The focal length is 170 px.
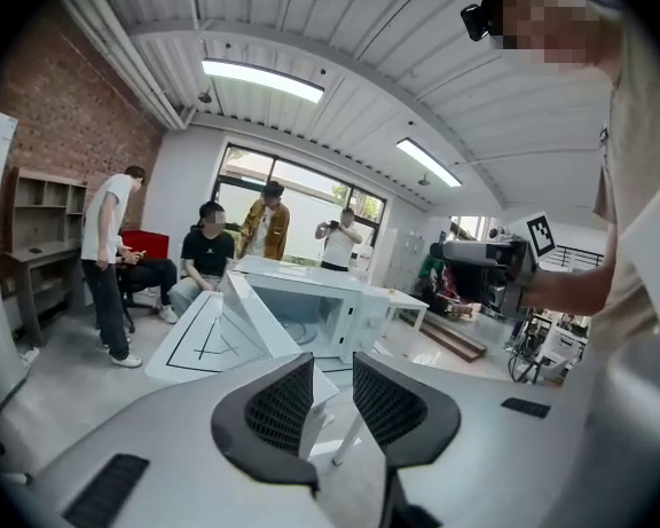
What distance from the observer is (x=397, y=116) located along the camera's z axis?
1681mm

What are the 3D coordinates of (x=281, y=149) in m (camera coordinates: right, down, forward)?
(-0.890, -2.087, 2.775)

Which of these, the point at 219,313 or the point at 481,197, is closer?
the point at 219,313

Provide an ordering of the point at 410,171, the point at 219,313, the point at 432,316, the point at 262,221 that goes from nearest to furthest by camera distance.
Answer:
1. the point at 219,313
2. the point at 262,221
3. the point at 410,171
4. the point at 432,316

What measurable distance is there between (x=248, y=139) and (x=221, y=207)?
208.2 cm

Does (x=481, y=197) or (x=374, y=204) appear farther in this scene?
(x=374, y=204)

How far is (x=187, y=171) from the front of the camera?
7.481ft

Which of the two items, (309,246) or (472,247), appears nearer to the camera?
(472,247)

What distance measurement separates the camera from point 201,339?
458 millimetres

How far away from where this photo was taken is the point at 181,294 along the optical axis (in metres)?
1.13

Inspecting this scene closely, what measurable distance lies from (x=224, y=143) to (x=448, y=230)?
6.03m

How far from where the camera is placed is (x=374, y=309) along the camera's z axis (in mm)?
509

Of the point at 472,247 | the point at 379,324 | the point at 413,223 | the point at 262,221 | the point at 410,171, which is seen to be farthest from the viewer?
the point at 413,223

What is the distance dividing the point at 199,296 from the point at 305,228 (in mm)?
2967

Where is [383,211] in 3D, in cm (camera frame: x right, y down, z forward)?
(129.4, -129.5, 402.4)

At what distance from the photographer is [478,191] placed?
8.292ft

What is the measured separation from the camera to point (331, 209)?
143.87 inches

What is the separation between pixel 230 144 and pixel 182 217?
1597 mm

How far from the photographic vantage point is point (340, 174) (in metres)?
3.28

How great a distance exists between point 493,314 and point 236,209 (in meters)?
8.43

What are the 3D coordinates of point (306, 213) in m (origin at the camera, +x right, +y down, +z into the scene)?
(-0.487, -1.044, 3.488)

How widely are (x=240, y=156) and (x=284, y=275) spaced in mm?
3483

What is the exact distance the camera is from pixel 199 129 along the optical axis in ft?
7.15
